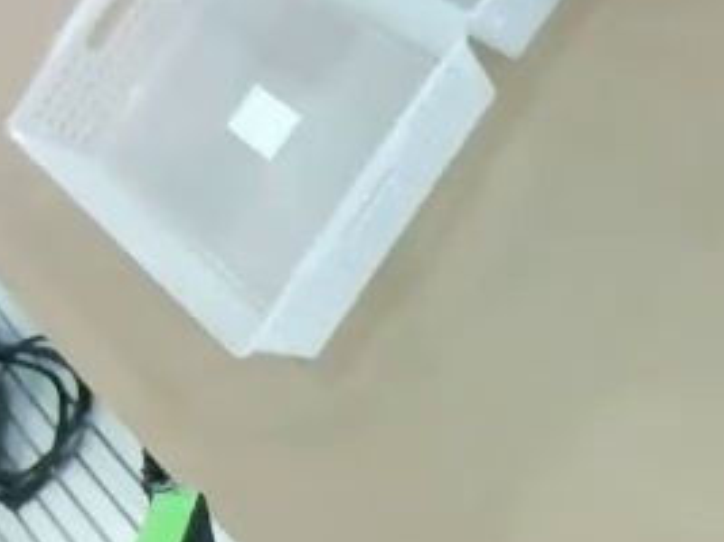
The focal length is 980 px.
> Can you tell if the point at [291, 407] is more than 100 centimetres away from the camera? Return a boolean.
False
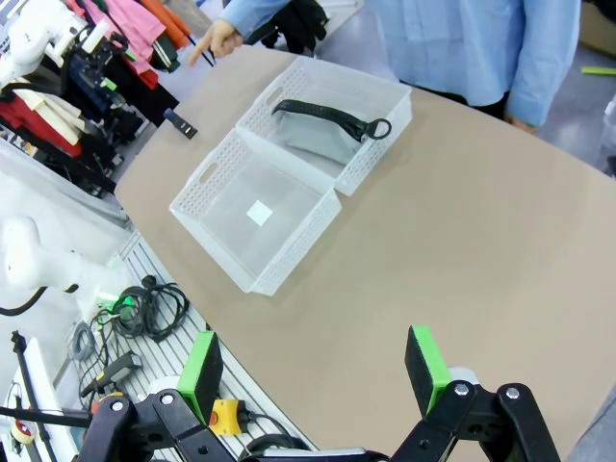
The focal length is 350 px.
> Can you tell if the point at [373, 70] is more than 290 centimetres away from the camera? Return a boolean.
False
